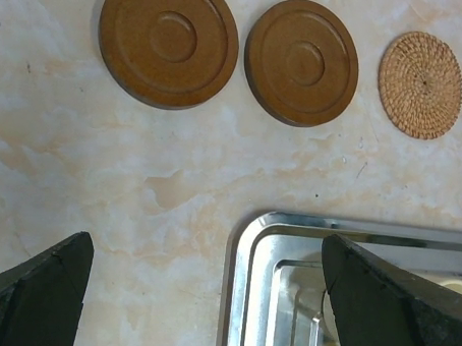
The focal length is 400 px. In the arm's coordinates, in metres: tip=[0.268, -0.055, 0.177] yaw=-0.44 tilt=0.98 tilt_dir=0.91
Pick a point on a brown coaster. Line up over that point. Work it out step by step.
Brown coaster: at (169, 33)
Spot straight below the gripper: (142, 234)
Gap right in the picture ≈ 0.017 m
Gap up in the picture ≈ 0.155 m
Picture right, in the arm's axes = (cos(yaw), sin(yaw)) = (cos(-0.44), sin(-0.44)) = (0.905, -0.426)
Picture up, in the arm's axes = (-sin(yaw), cos(yaw)) = (0.426, 0.905)
Move = gap right · picture right + gap up · picture up = 0.017 · (0.905, -0.426) + 0.155 · (0.426, 0.905) = (0.081, 0.133) m
Goal = tip + move = (0.268, -0.055) + (0.081, 0.133) = (0.349, 0.078) m
Length of the move = √(0.081² + 0.133²) = 0.156 m
Already lined up (within 0.02 m)? 0.156 ≥ 0.02, so no
